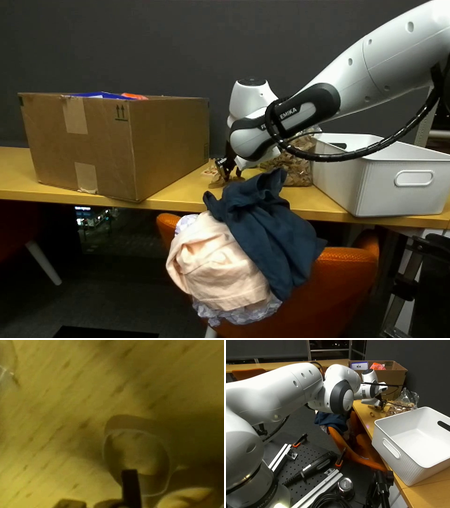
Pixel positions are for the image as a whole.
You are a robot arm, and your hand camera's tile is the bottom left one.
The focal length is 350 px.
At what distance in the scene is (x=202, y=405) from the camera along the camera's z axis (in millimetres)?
146

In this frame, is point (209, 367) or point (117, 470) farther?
point (117, 470)

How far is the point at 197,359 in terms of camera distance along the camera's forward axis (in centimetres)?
13.4

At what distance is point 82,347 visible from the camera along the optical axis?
0.143m

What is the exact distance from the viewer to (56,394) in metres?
0.163

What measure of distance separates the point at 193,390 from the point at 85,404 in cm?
4.9

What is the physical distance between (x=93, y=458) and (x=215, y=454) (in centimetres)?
6.3

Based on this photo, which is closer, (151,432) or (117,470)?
(151,432)

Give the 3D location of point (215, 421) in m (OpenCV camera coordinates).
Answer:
(0.045, -0.001, 0.150)

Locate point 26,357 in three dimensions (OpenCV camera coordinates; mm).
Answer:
(-36, -28, 153)

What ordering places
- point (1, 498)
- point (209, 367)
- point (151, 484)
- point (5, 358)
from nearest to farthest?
1. point (209, 367)
2. point (5, 358)
3. point (151, 484)
4. point (1, 498)

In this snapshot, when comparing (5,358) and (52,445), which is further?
(52,445)

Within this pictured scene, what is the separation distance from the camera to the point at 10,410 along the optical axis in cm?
17.7

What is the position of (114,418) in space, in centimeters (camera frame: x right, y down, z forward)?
(0.1, -0.2, 16.2)

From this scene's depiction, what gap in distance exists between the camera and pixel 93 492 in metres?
0.205

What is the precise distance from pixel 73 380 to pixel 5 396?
3.9 centimetres

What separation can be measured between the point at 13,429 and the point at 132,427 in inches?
2.66

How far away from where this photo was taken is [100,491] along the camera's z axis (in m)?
0.202

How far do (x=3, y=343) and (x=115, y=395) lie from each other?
51mm

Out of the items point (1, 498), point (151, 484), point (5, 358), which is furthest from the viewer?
point (1, 498)

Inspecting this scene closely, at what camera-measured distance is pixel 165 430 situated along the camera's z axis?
16.0cm

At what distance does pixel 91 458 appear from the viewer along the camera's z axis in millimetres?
186
